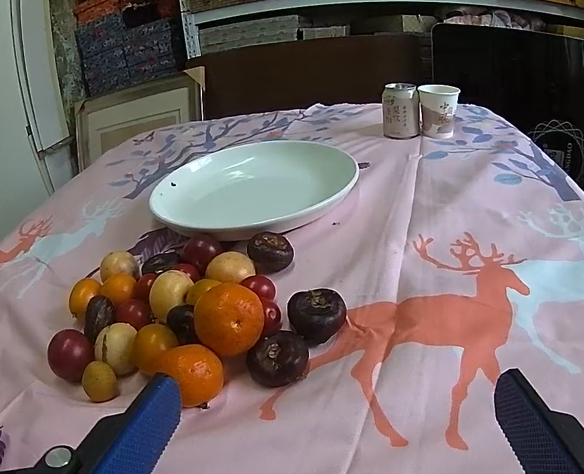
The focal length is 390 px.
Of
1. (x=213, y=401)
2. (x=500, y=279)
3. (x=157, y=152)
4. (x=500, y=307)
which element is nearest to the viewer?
(x=213, y=401)

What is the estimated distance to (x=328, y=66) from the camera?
1.34 metres

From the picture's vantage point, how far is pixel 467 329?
25.1 centimetres

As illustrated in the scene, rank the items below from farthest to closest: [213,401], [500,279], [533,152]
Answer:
[533,152], [500,279], [213,401]

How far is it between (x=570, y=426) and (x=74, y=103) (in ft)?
6.61

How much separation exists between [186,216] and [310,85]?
107.9 centimetres

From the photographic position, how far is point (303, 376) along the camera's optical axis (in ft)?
0.81

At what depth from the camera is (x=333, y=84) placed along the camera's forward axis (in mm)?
1364

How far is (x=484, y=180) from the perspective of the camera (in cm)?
43.5

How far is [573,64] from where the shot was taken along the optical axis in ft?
3.37

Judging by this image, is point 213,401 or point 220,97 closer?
point 213,401

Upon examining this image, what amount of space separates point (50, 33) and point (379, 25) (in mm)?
1429

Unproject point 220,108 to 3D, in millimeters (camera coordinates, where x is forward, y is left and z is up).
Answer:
(1478, 293, 510)

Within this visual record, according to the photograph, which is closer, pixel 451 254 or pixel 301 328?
pixel 301 328

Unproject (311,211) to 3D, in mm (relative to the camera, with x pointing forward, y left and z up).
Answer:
(380, -19, 25)

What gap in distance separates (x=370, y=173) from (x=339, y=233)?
0.522 ft

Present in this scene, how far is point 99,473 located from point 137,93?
167.8 cm

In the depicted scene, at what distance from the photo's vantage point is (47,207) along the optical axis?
60.3cm

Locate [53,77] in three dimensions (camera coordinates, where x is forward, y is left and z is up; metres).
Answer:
(1.424, 1.099, 0.731)

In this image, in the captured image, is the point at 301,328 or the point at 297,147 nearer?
the point at 301,328

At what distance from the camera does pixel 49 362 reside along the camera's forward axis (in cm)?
25.8

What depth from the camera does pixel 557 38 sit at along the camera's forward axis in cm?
100.8

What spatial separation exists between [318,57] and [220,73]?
0.39 meters
